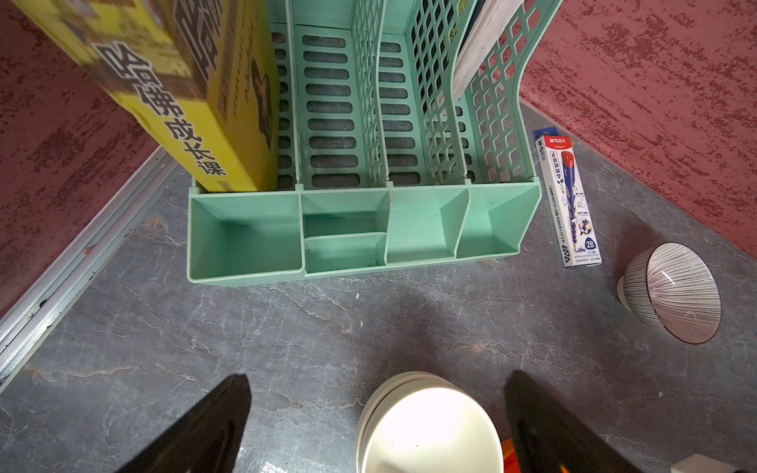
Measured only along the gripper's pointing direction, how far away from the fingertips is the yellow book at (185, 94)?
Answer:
Approx. 0.070 metres
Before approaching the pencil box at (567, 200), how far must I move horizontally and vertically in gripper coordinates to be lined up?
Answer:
Right: 0.271 metres, down: 0.041 metres
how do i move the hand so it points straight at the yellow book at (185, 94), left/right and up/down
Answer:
Left: 0.085 metres, up: 0.087 metres
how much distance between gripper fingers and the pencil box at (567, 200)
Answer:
Approx. 0.400 metres
